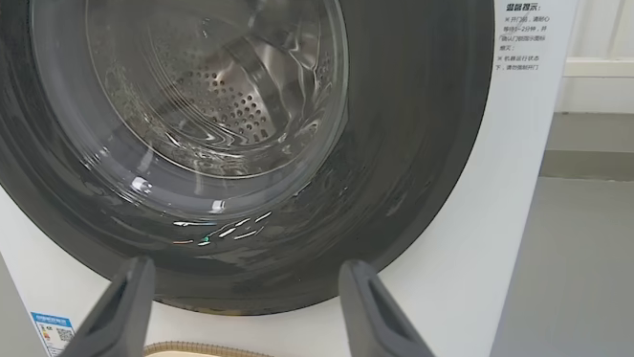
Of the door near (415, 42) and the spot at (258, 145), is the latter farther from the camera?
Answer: Yes.
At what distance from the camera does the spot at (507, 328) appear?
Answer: 0.759 m.
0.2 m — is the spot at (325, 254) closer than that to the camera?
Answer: No.
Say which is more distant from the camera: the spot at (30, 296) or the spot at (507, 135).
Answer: The spot at (30, 296).
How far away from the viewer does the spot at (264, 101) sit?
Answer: 0.445 m.
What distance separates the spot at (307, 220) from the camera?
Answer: 0.423 m.
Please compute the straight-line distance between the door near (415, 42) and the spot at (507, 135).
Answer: 0.116 m.
